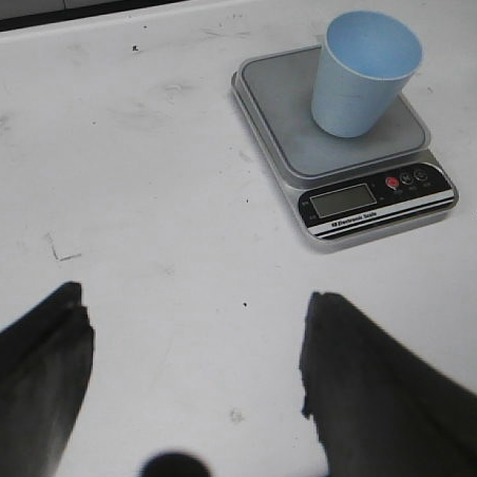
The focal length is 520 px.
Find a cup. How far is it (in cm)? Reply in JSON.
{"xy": [370, 53], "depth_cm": 43.4}
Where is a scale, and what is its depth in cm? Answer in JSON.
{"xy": [370, 186], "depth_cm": 44.5}
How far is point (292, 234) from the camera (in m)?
0.438
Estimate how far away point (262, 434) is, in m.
0.353
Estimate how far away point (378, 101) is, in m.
0.402
